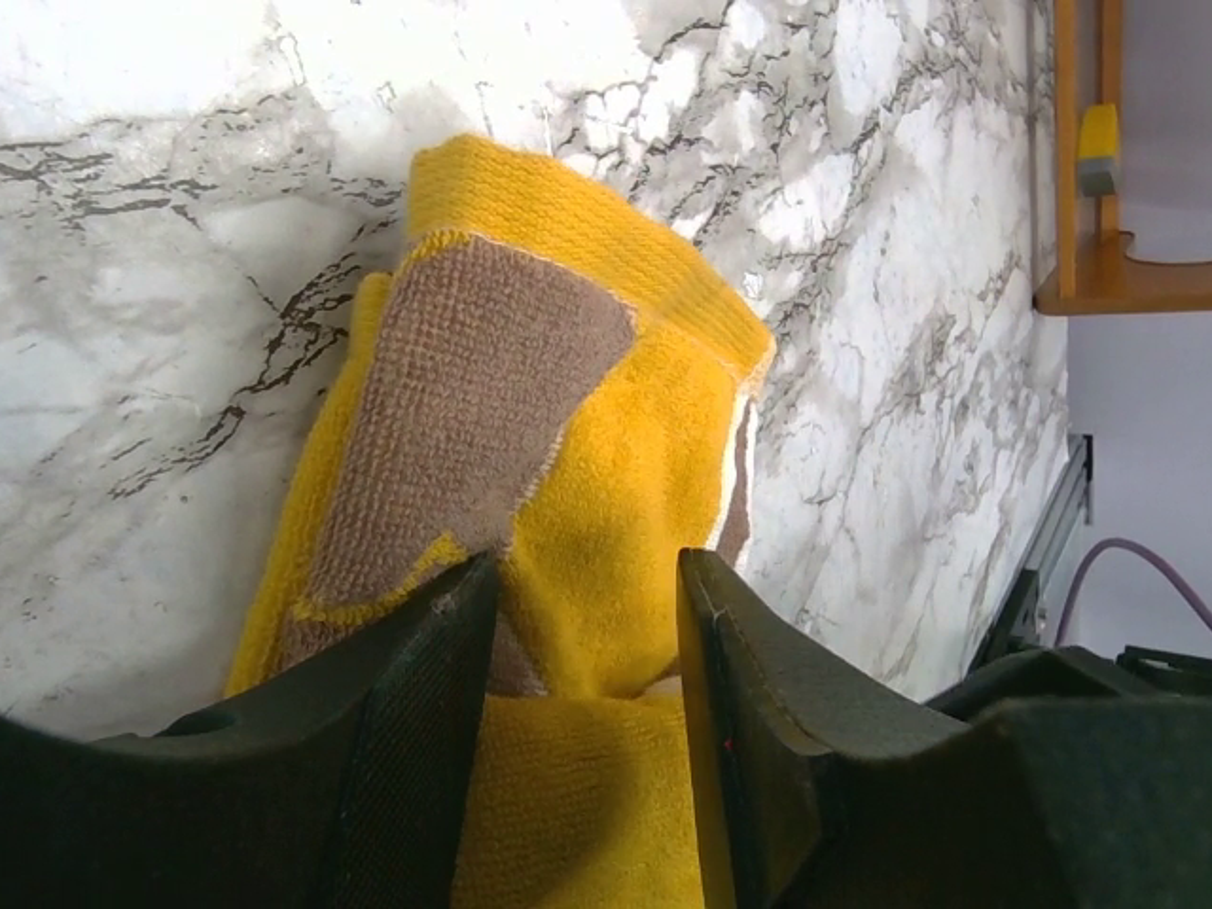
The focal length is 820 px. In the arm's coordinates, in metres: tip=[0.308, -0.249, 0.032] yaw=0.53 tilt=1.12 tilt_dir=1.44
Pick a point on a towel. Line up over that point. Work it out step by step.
Towel: pixel (534, 434)
Spot straight below the gripper: (557, 562)
Gap right in the picture ≈ -0.012 m
Gap up in the picture ≈ 0.025 m
Picture right, in the arm's axes = (cos(yaw), sin(yaw)) = (cos(0.53), sin(0.53)) = (0.863, 0.506)
Picture up, in the arm's axes = (-sin(yaw), cos(yaw)) = (-0.506, 0.863)
Move = gap right × picture right + gap up × picture up = -0.012 × (0.863, 0.506) + 0.025 × (-0.506, 0.863) = (-0.023, 0.016) m
New position = tip + move = (0.308, -0.249) + (-0.023, 0.016) = (0.285, -0.233) m
Distance to move = √((-0.023)² + 0.016²) = 0.028 m
Lined up already (within 0.02 m)? 0.028 ≥ 0.02, so no
